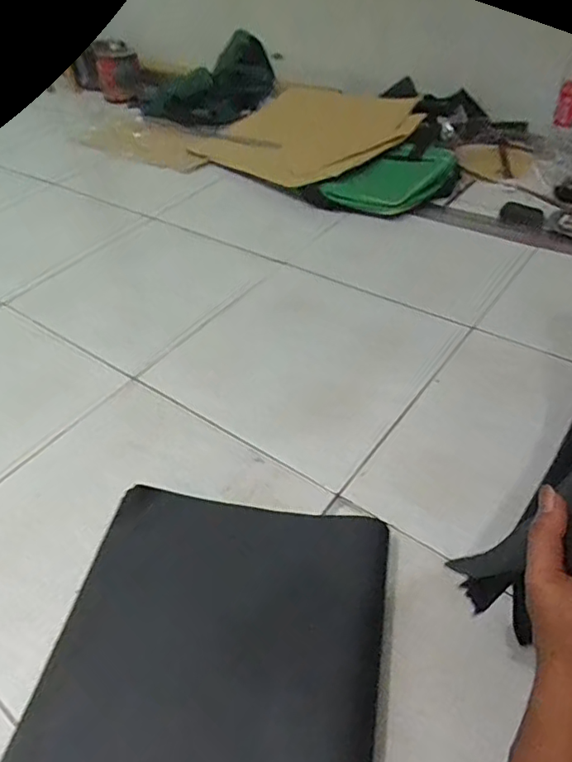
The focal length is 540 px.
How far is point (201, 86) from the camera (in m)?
1.65
